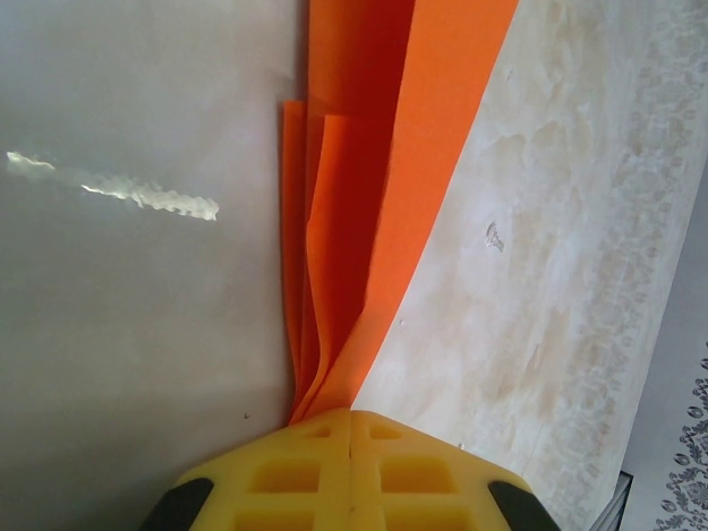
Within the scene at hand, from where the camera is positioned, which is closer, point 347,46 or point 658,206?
point 347,46

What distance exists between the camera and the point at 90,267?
0.054 meters

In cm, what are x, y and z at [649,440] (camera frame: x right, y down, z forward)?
(36.7, 21.8, 55.2)

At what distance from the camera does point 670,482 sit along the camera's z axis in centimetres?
53.5

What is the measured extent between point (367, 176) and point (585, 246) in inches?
6.45

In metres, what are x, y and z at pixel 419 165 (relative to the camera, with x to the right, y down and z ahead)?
(0.012, -0.018, 0.081)

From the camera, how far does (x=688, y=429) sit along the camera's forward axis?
1.736ft

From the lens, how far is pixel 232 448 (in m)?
0.076

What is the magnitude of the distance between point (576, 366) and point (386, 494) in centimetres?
21.0

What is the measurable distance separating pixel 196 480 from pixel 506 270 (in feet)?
0.368

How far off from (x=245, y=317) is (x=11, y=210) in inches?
1.38

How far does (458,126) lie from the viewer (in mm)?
86

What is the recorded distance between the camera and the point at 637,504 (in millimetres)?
553

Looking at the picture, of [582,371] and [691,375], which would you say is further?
[691,375]

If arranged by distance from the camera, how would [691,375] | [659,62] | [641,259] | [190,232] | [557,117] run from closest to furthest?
1. [190,232]
2. [557,117]
3. [659,62]
4. [641,259]
5. [691,375]

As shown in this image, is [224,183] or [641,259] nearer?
[224,183]

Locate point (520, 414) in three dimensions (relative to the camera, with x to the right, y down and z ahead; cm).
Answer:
(6.9, 6.2, 18.4)

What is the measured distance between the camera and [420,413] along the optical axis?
0.121 meters

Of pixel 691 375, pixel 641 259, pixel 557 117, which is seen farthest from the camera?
pixel 691 375

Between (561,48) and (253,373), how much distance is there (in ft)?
0.442

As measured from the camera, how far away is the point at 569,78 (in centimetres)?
14.9

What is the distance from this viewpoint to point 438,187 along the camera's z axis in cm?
8.7

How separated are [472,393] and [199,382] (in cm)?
10.0
